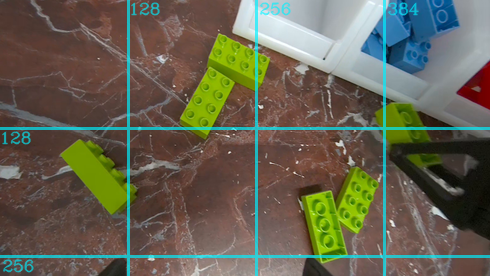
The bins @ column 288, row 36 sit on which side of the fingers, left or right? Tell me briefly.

Right, that's it.

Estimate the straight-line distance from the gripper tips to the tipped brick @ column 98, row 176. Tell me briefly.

129 millimeters in a straight line.

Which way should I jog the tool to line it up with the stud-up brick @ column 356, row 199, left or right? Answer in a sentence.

Pretty sure it's right.

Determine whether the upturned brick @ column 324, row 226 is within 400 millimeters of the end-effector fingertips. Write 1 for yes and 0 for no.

1

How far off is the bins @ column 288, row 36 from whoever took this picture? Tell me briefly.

221 millimeters from the camera.

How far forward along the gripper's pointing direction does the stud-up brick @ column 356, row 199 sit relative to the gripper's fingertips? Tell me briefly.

Close to 125 millimeters.

